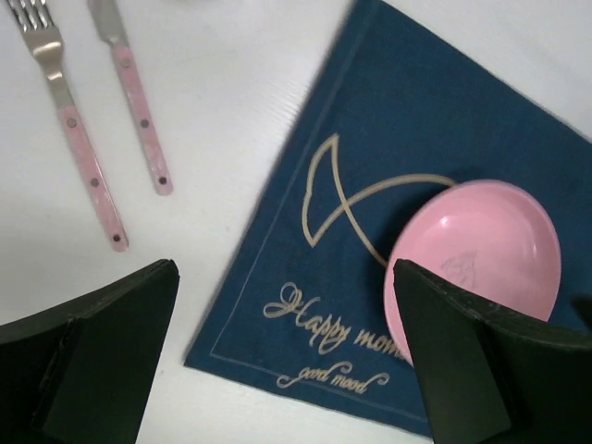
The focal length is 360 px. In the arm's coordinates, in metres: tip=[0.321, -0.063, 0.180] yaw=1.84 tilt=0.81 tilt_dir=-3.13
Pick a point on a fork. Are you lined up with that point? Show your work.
Fork: pixel (42, 36)
Going straight down, the gripper lands at: (241, 224)
Offset right in the image: about -0.142 m
Offset up in the image: about 0.145 m
Image right, in the arm's axes = (cos(yaw), sin(yaw)) = (cos(1.84), sin(1.84)) = (-0.266, 0.964)
Image up, in the arm's axes = (-sin(yaw), cos(yaw)) = (-0.964, -0.266)
Move = offset right * image right + offset up * image up = -0.142 * (-0.266, 0.964) + 0.145 * (-0.964, -0.266) = (-0.102, -0.175) m
Target = tip + move = (0.321, -0.063) + (-0.102, -0.175) = (0.219, -0.238) m
Distance to move = sqrt((-0.102)^2 + (-0.175)^2) = 0.203 m
Lined up (within 0.02 m)? 0.203 >= 0.02, so no
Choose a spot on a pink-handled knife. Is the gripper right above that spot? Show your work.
Pink-handled knife: pixel (161, 179)
Going straight down, the gripper lands at: (241, 224)
Offset right in the image: about -0.064 m
Offset up in the image: about 0.039 m
Image right, in the arm's axes = (cos(yaw), sin(yaw)) = (cos(1.84), sin(1.84)) = (-0.266, 0.964)
Image up, in the arm's axes = (-sin(yaw), cos(yaw)) = (-0.964, -0.266)
Move = offset right * image right + offset up * image up = -0.064 * (-0.266, 0.964) + 0.039 * (-0.964, -0.266) = (-0.021, -0.072) m
Target = tip + move = (0.321, -0.063) + (-0.021, -0.072) = (0.300, -0.135) m
Distance to move = sqrt((-0.021)^2 + (-0.072)^2) = 0.075 m
Lined up (within 0.02 m)? 0.075 >= 0.02, so no
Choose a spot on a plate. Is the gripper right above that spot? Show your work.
Plate: pixel (484, 235)
Going straight down, the gripper lands at: (241, 224)
Offset right in the image: about 0.244 m
Offset up in the image: about -0.019 m
Image right, in the arm's axes = (cos(yaw), sin(yaw)) = (cos(1.84), sin(1.84)) = (-0.266, 0.964)
Image up, in the arm's axes = (-sin(yaw), cos(yaw)) = (-0.964, -0.266)
Move = offset right * image right + offset up * image up = 0.244 * (-0.266, 0.964) + (-0.019) * (-0.964, -0.266) = (-0.047, 0.240) m
Target = tip + move = (0.321, -0.063) + (-0.047, 0.240) = (0.274, 0.177) m
Distance to move = sqrt((-0.047)^2 + 0.240^2) = 0.245 m
Lined up (within 0.02 m)? 0.245 >= 0.02, so no
